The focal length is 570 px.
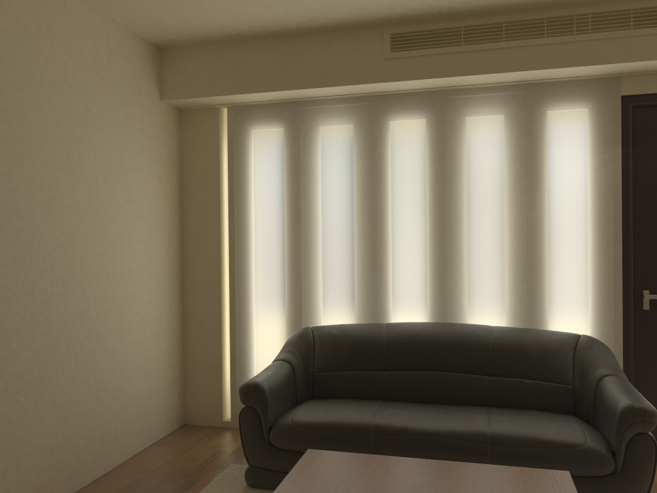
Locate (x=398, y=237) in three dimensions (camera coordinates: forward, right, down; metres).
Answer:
(4.23, 0.52, -0.06)

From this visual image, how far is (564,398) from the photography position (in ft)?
11.6

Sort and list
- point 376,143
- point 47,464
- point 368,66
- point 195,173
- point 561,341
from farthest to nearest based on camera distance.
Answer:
point 195,173
point 376,143
point 368,66
point 561,341
point 47,464

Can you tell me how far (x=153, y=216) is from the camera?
429 cm

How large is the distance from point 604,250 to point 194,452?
3195 millimetres

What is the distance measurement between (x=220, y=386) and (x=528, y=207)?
9.05 ft

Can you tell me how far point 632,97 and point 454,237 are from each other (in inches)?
59.3

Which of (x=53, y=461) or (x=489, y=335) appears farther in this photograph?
(x=489, y=335)

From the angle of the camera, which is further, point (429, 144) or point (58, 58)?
point (429, 144)

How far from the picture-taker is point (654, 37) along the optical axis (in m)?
3.54

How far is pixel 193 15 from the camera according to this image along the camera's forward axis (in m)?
3.77

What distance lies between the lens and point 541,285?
3.98 metres

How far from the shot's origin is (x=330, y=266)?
437 centimetres

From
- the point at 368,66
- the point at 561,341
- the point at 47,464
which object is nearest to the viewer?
the point at 47,464

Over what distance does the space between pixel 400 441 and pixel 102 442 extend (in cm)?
194

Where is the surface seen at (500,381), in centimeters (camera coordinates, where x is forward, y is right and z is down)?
(363, 110, 86)

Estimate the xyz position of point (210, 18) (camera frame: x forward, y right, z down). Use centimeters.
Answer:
(382, -79, -153)

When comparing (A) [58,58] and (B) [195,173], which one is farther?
(B) [195,173]

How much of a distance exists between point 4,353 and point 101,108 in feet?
5.44

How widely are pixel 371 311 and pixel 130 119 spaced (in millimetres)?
2228

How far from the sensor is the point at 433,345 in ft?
12.4

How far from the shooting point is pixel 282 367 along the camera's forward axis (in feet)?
12.6

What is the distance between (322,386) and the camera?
12.9 ft
